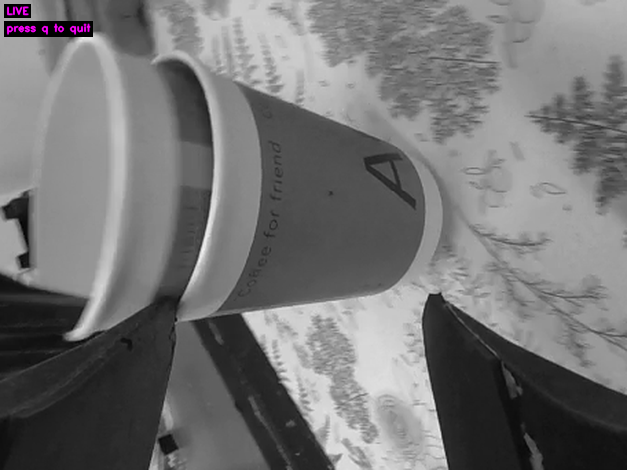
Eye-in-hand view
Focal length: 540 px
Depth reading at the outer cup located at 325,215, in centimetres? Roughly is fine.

17

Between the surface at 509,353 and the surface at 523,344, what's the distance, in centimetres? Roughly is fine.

12

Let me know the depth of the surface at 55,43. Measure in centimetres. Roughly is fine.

46

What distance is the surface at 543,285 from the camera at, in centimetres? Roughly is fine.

20

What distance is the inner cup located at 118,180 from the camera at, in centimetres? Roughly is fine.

12

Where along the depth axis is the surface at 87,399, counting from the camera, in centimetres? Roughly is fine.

9

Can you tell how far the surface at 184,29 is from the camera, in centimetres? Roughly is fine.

40

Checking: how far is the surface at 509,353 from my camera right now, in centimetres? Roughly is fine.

10

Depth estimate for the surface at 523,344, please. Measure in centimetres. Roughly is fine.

21

